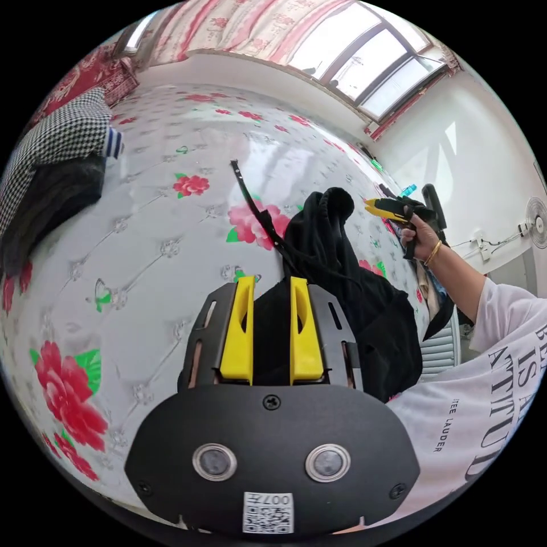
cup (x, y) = Not in the image.
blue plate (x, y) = Not in view.
